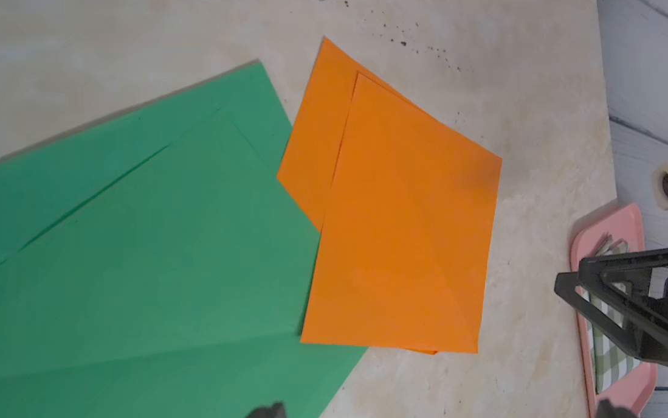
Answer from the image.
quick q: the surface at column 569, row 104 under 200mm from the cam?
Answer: nope
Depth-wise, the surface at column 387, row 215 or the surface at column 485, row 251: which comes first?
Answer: the surface at column 387, row 215
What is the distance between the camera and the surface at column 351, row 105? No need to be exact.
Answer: 313mm
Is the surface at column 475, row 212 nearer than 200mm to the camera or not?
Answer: nope
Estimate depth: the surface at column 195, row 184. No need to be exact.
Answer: 262mm
